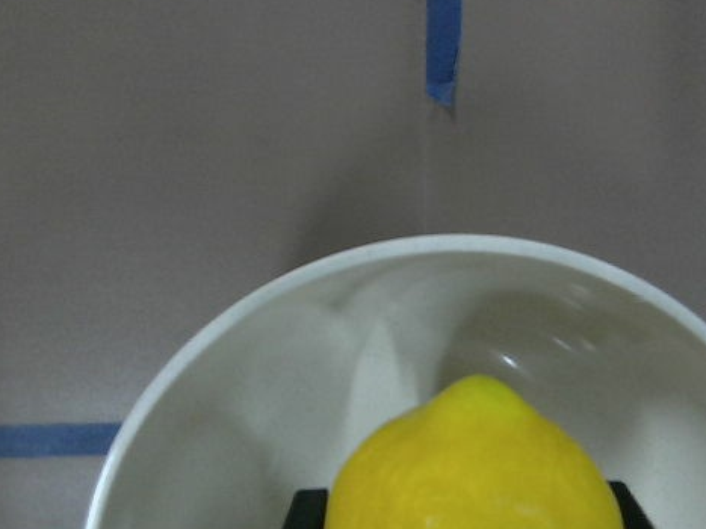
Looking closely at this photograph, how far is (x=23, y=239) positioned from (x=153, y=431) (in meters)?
0.088

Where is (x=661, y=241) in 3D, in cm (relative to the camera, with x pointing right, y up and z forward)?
(9.1, 0.7, 20.1)

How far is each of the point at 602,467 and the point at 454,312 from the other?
65 millimetres

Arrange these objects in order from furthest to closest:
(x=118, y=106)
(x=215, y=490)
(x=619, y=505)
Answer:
(x=118, y=106), (x=215, y=490), (x=619, y=505)

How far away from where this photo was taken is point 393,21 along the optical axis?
19.8 cm

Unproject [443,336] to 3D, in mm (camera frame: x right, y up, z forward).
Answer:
(27, -21, 205)

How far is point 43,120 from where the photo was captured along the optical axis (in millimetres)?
206

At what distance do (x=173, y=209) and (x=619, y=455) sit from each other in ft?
0.489

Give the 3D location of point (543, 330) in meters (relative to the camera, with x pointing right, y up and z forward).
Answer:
(0.056, -0.019, 0.204)

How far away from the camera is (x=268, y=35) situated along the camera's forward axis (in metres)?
0.200

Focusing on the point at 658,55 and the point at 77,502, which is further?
the point at 77,502

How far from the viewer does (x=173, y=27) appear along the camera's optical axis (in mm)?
202

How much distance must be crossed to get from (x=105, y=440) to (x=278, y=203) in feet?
0.291

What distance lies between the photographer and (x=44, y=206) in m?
0.209

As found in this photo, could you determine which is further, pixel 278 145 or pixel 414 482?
pixel 278 145

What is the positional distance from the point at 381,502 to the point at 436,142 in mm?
103

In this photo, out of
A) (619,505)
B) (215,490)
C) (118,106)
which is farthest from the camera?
(118,106)

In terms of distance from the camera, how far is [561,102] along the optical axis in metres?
0.198

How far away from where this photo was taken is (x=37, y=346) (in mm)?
214

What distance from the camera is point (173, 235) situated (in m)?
0.208

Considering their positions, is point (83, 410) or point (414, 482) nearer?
point (414, 482)

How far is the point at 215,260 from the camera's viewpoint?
0.683ft

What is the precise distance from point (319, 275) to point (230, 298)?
0.223ft
